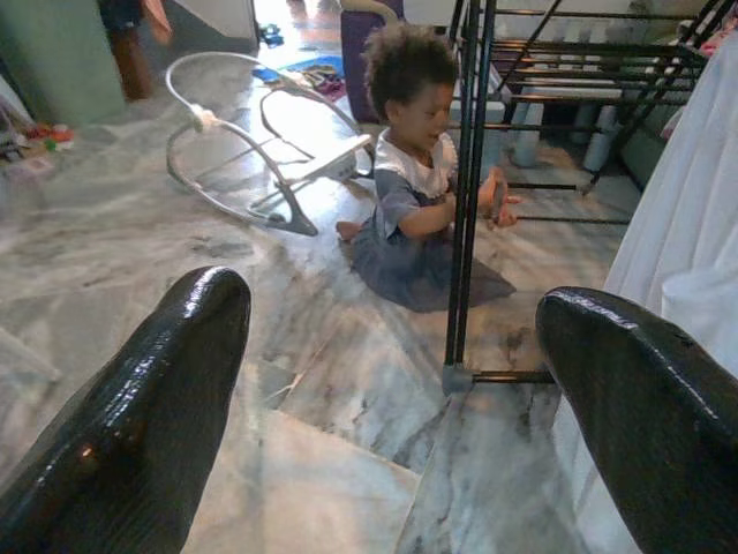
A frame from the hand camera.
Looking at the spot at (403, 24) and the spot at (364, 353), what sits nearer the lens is the spot at (403, 24).
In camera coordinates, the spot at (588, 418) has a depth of 8 cm.
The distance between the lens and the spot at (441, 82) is 87 cm.
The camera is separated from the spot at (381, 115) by 97 cm.
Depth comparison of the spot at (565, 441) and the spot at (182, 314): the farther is the spot at (565, 441).
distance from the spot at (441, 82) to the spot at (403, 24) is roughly 14 cm
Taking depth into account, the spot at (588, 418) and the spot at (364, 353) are 95 cm apart.
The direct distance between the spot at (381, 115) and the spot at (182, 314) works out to 96 cm.
